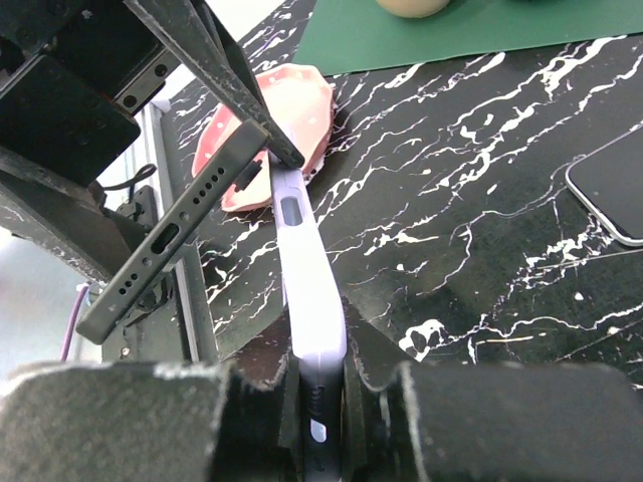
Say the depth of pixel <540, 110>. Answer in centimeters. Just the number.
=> 31.7
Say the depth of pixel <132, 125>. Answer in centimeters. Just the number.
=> 17.7
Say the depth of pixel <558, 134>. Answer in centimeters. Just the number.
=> 30.2
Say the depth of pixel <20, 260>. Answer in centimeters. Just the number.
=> 67.5
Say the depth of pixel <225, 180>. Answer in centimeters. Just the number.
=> 9.2
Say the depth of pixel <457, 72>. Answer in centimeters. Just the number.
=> 37.2
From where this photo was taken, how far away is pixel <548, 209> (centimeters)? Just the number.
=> 28.4
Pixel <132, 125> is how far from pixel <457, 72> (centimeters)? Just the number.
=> 31.0
